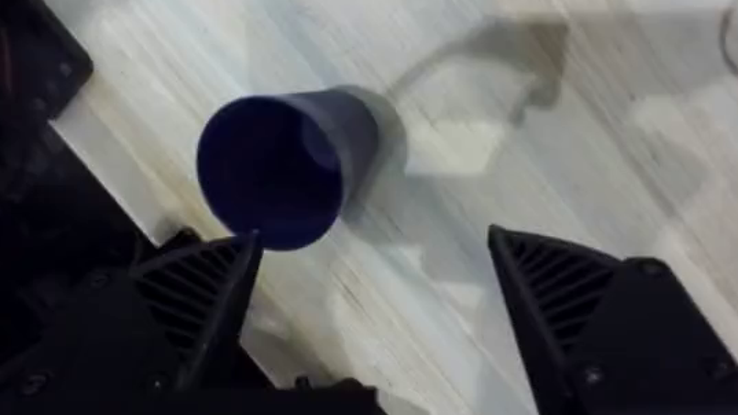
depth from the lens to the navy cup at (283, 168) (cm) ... 31.1
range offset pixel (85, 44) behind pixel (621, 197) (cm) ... 6.6
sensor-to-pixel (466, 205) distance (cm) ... 31.7
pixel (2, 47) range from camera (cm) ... 36.0
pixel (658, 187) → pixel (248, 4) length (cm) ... 26.7
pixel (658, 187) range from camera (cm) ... 28.2
